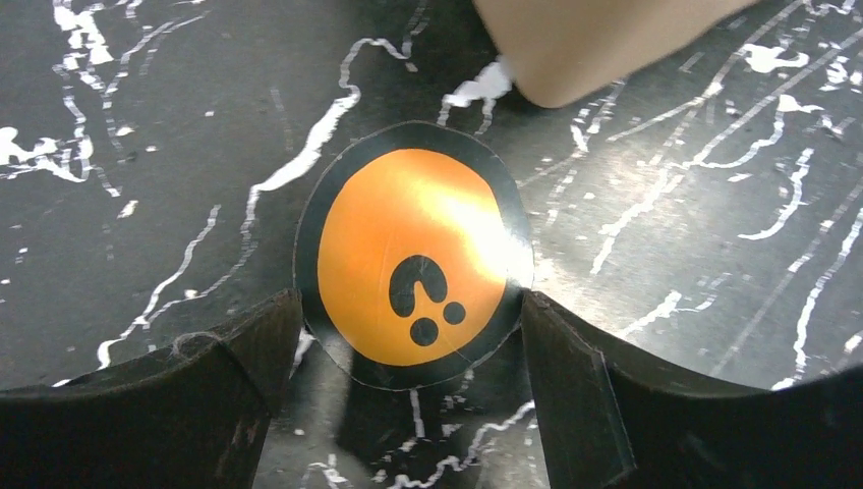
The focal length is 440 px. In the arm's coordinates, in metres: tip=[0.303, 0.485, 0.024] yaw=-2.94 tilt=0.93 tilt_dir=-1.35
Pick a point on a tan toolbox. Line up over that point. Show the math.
Tan toolbox: pixel (573, 43)
Where the gripper would land: (408, 301)
Error right in the image ~ 0.042 m
Error up in the image ~ 0.062 m
Image right, in the arm's axes = (cos(yaw), sin(yaw)) = (cos(-2.94), sin(-2.94)) = (-0.980, -0.200)
Image up, in the arm's axes = (-sin(yaw), cos(yaw)) = (0.200, -0.980)
Move = error right * image right + error up * image up = 0.042 * (-0.980, -0.200) + 0.062 * (0.200, -0.980) = (-0.029, -0.069) m
New position = tip + move = (0.303, 0.485) + (-0.029, -0.069) = (0.274, 0.416) m
Distance to move = sqrt((-0.029)**2 + (-0.069)**2) = 0.075 m
Lined up before the move (within 0.02 m)? 0.075 >= 0.02, so no
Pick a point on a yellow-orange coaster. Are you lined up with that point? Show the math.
Yellow-orange coaster: pixel (414, 252)
Where the gripper would land: (408, 301)
Error right in the image ~ 0.002 m
Error up in the image ~ 0.016 m
Image right, in the arm's axes = (cos(yaw), sin(yaw)) = (cos(-2.94), sin(-2.94)) = (-0.980, -0.200)
Image up, in the arm's axes = (-sin(yaw), cos(yaw)) = (0.200, -0.980)
Move = error right * image right + error up * image up = 0.002 * (-0.980, -0.200) + 0.016 * (0.200, -0.980) = (0.001, -0.016) m
New position = tip + move = (0.303, 0.485) + (0.001, -0.016) = (0.304, 0.469) m
Distance to move = sqrt(0.001**2 + (-0.016)**2) = 0.016 m
Lined up (within 0.02 m)? 0.016 < 0.02, so yes
